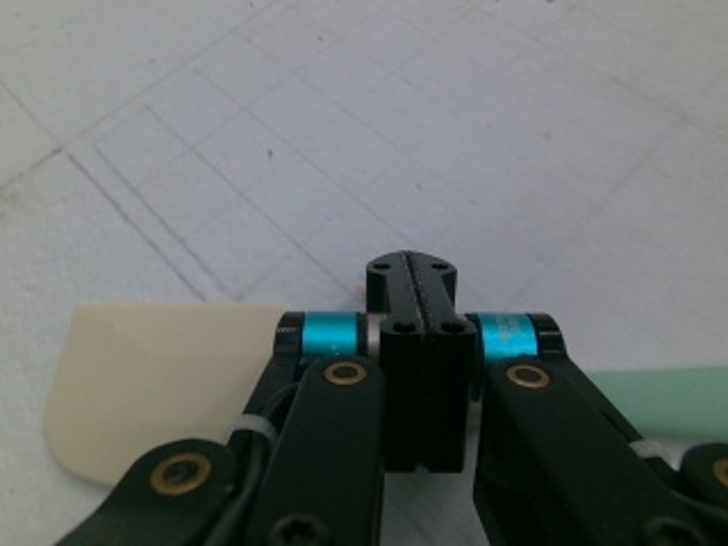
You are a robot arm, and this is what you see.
(1) The point at (594,142) — depth? Answer in mm.
Solution: 133 millimetres
(2) Compute the depth of the point at (151,365) in camera coordinates. Answer in mm.
Solution: 113 millimetres
(3) Of the point at (617,374) and the point at (481,353), which is a longer way from the camera?
Solution: the point at (617,374)
(4) What depth does the camera see the point at (572,217) at? Answer in mm.
Solution: 123 millimetres
